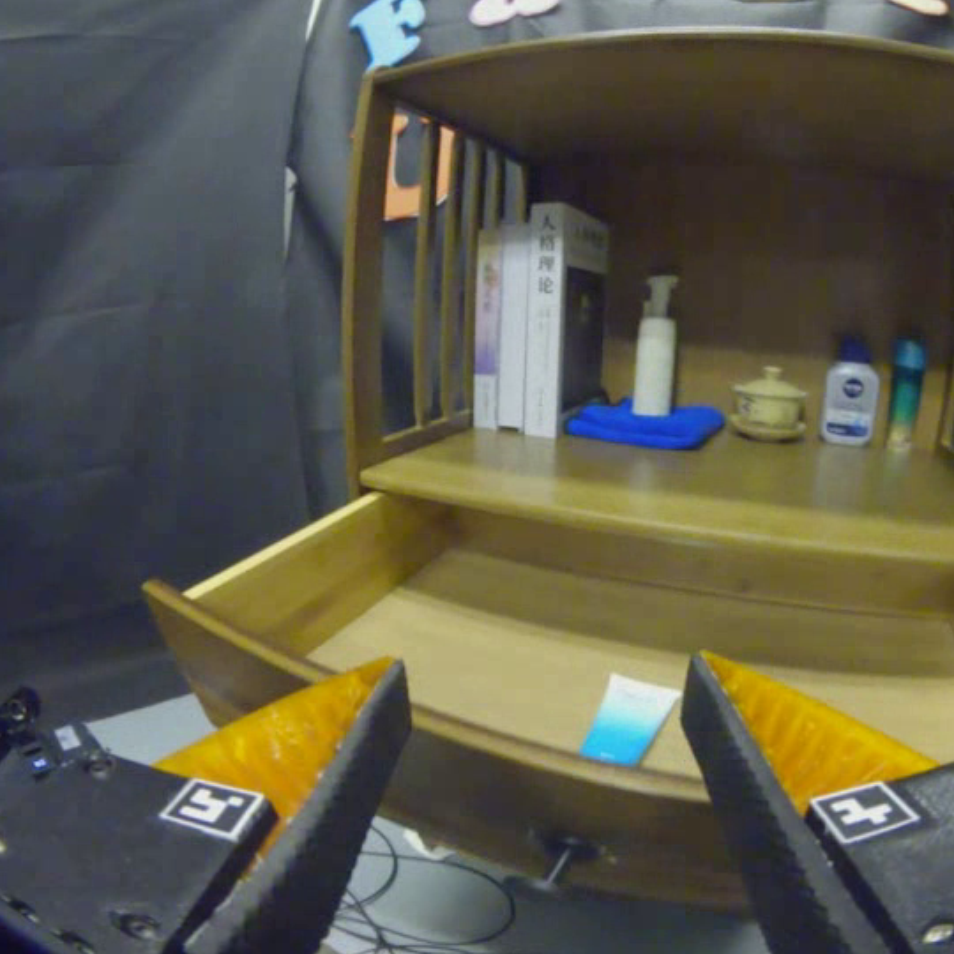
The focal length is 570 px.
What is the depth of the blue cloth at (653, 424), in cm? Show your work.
Physical span: about 15.4 cm
Edge pixels: (571, 419), (718, 429)
Span in the image = sqrt((718 - 571)^2 + (429 - 419)^2) = 147 px
Depth = focal length * physical span / span in the image = 570 * 15.4 / 147 = 59.7 cm
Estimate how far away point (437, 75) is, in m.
0.363
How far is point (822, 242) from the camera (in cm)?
57.4
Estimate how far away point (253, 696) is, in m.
0.239
